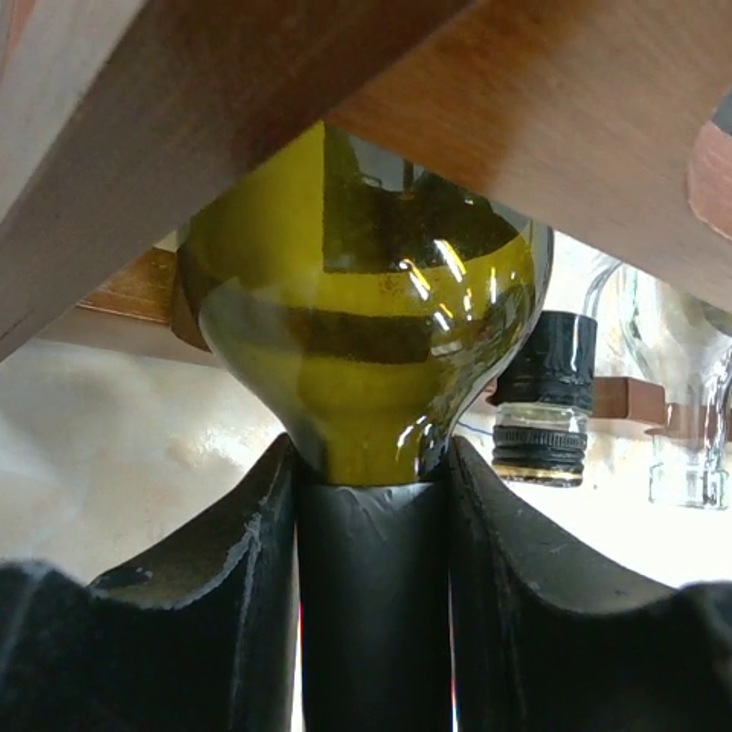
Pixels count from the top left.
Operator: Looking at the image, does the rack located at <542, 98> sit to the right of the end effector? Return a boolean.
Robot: true
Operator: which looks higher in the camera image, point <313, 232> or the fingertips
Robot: point <313, 232>
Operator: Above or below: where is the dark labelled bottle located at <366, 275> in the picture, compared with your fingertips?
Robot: above
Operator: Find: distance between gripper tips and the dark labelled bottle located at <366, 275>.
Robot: ~5.9 centimeters
